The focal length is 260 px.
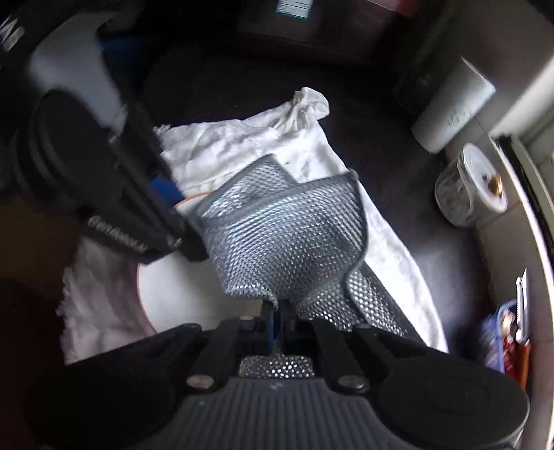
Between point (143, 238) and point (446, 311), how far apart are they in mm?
309

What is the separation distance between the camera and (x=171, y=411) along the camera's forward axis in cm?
4.3

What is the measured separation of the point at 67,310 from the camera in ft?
0.541

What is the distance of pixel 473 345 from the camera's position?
0.230 metres

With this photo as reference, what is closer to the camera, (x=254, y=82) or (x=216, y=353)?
(x=216, y=353)

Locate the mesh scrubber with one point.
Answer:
(287, 235)

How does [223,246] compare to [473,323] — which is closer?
[223,246]

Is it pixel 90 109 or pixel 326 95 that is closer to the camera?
pixel 90 109

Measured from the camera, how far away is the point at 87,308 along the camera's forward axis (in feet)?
0.561

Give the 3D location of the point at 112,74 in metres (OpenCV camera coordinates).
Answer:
(-0.089, -0.091, 0.095)

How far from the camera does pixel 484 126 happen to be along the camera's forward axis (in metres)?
0.287

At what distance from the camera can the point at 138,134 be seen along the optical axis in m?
0.121

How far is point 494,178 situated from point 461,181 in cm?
5.5

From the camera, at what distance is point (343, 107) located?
0.351 m

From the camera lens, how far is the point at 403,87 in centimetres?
39.2

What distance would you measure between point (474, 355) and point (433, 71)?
47.5 cm

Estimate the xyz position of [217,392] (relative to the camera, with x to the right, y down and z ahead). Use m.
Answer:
(-0.014, 0.034, 0.051)

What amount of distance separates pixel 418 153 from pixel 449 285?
21.7cm
